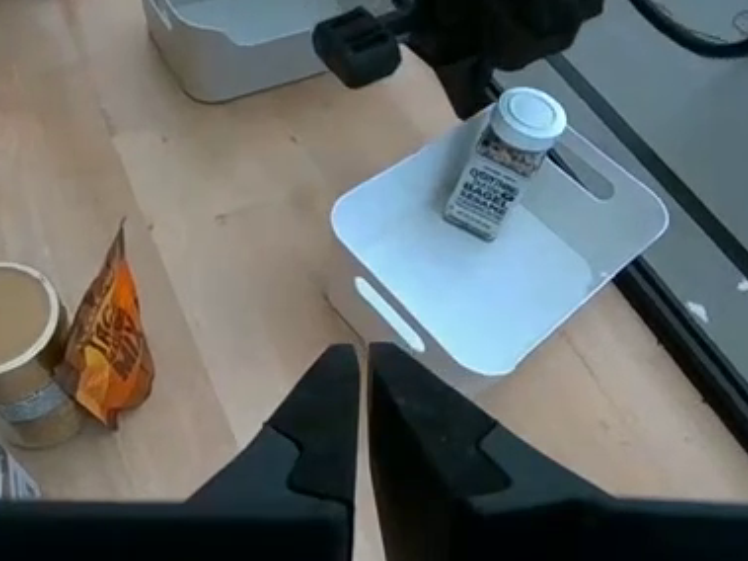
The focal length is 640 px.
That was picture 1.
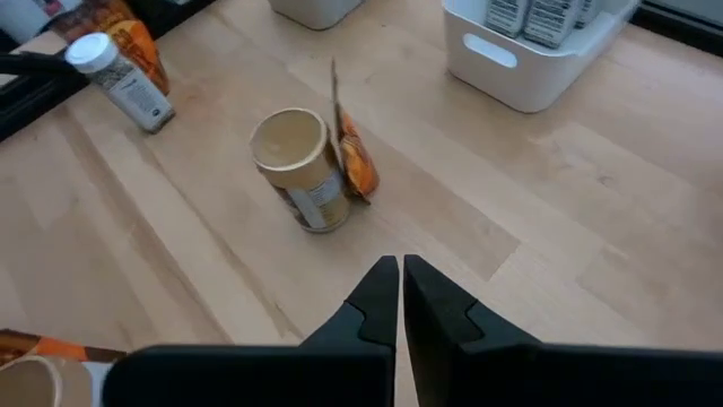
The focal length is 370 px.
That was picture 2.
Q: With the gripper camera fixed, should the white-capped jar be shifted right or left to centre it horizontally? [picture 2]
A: Right
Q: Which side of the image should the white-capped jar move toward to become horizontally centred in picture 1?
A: Left
